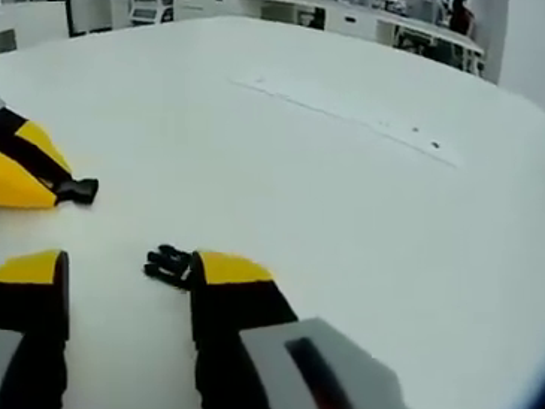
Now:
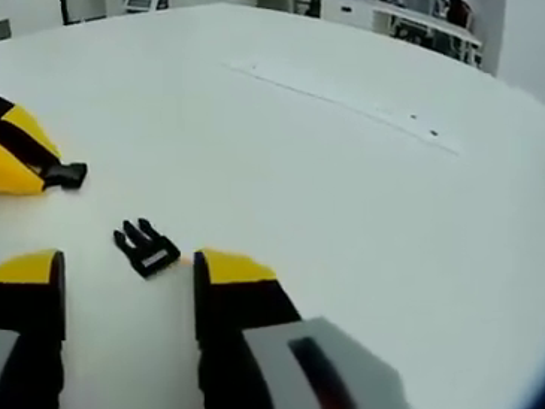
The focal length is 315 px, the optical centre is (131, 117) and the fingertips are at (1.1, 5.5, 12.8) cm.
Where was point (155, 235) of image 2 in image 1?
[180, 255]
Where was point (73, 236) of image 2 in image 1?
[84, 250]
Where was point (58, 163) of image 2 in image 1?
[70, 178]
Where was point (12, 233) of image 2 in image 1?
[24, 247]
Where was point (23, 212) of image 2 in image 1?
[34, 226]
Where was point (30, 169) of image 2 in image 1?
[43, 184]
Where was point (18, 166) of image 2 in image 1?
[31, 181]
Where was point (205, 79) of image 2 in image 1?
[213, 94]
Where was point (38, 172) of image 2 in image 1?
[50, 187]
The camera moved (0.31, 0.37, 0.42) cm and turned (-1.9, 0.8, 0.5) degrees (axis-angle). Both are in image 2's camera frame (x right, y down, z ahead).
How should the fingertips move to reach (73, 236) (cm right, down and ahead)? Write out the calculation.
Match in image 1: (84, 250)
Lens distortion: small
Without the rotation = (84, 250) rotated by (1.9, -0.8, -0.5) degrees = (81, 239)
Disparity in x = 81 − 73 = 8 px, too small to triangulate
Depth by eye ≈ 15.1 cm
Right of the camera ≈ -3.0 cm
Down from the camera ≈ 6.1 cm
Offset = (right, down, depth) − fingertips = (-3.0, 6.1, 15.1) − (1.1, 5.5, 12.8) = (-4.1, 0.6, 2.3) cm
Between the fingers? no
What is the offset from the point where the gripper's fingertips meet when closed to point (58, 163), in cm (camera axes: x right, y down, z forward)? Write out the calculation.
Match in image 1: (70, 178)
Lens distortion: small
Without the rotation = (70, 178) rotated by (1.9, -0.8, -0.5) degrees = (66, 168)
Disparity in x = 66 − 58 = 8 px, too small to triangulate
Depth by eye ≈ 19.9 cm
Right of the camera = (x − centre x) × depth / focal length = (58 − 131) × 19.9 / 315 = -4.6 cm
Down from the camera = (y − centre y) × depth / focal length = (163 − 117) × 19.9 / 315 = 2.9 cm
Offset = (right, down, depth) − fingertips = (-4.6, 2.9, 19.9) − (1.1, 5.5, 12.8) = (-5.7, -2.6, 7.1) cm
Between the fingers? no
